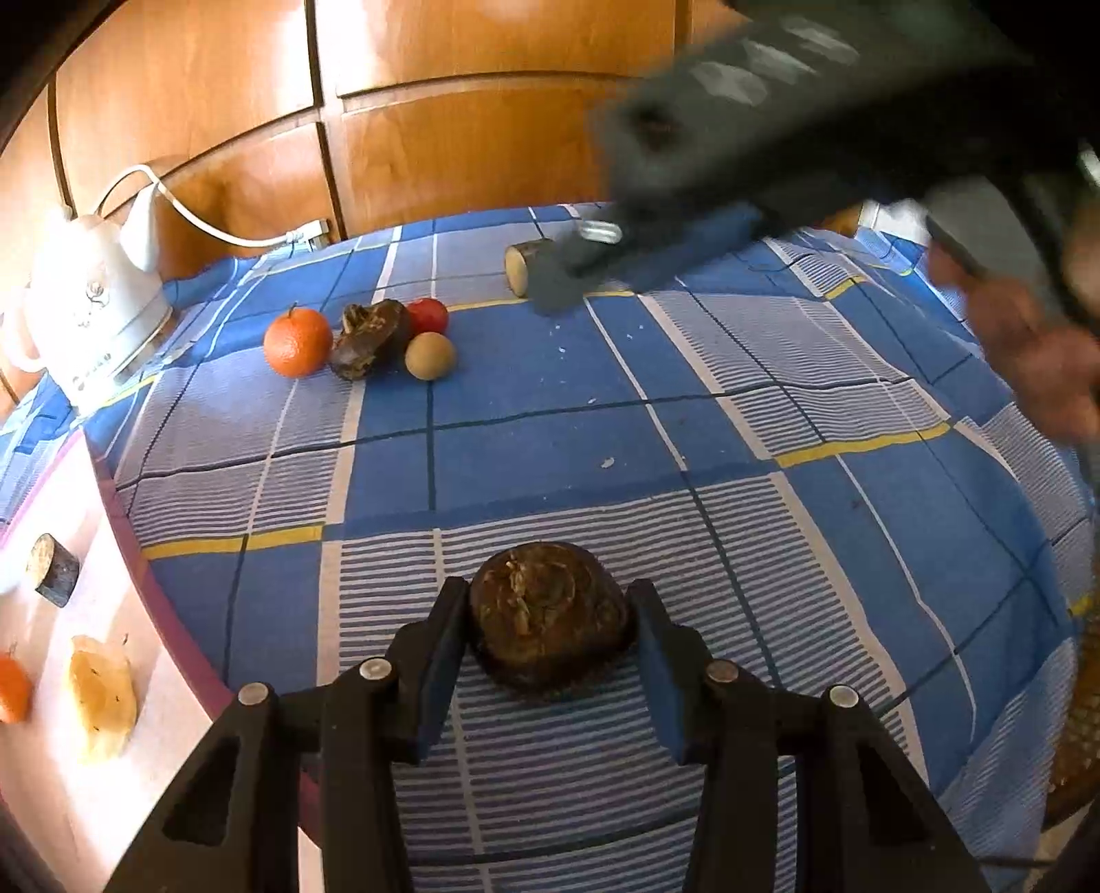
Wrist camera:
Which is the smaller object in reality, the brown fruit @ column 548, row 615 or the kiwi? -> the kiwi
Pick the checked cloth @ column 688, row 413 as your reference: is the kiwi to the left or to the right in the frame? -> left
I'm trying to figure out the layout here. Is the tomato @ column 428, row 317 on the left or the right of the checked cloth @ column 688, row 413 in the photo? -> left
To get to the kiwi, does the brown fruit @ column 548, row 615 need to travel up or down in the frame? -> up
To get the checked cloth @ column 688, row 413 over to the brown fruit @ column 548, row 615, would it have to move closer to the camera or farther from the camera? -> closer
